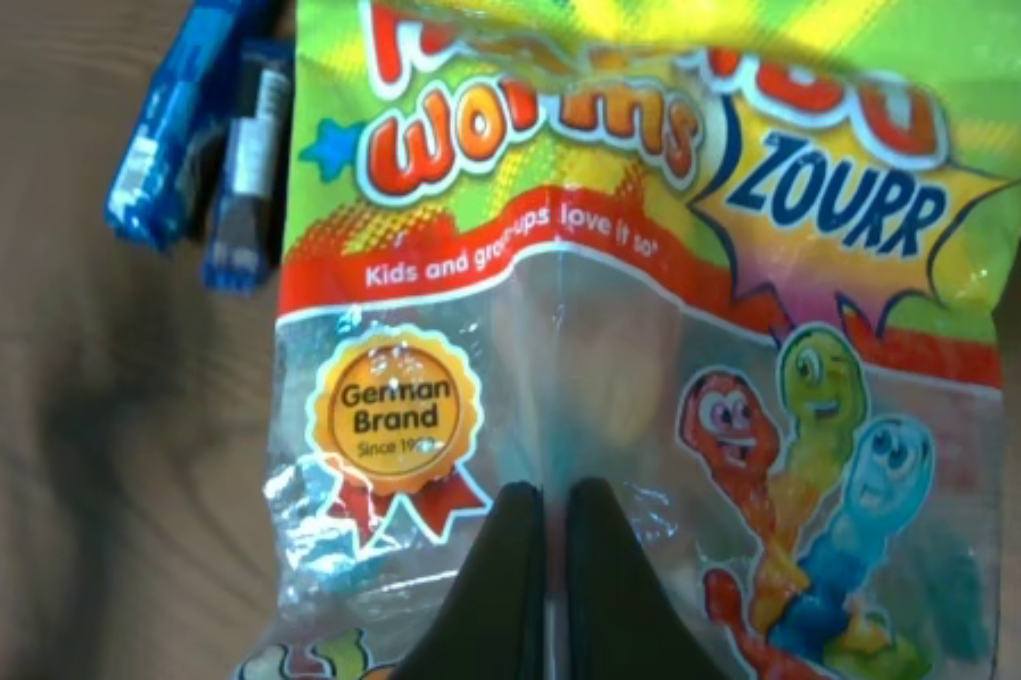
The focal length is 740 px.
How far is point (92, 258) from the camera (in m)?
0.456
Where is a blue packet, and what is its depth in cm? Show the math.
Location: (153, 196)
Endpoints: (152, 77), (230, 110)
Size in the image = √((230 − 152)² + (110 − 77)²) = 85 px
True size ≈ 4.5 cm
Distance = focal length × true size / size in the image = 740 × 4.5 / 85 = 39.2 cm
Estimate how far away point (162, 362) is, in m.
0.408
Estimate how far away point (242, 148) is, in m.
0.381
